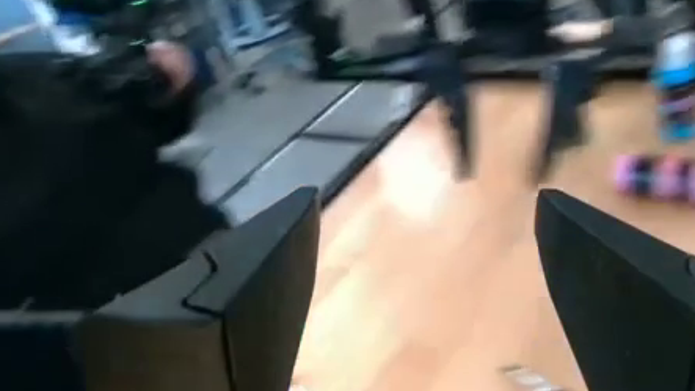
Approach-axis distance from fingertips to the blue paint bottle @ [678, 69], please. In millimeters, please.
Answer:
358mm from the fingertips.
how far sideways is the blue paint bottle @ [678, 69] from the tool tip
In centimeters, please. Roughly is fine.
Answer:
Best guess: 26cm to the right.
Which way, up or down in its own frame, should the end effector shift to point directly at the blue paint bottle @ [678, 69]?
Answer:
The gripper should go down.
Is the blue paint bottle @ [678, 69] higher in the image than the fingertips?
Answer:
Yes.
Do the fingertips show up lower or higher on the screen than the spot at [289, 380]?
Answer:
The fingertips are higher in the photo.
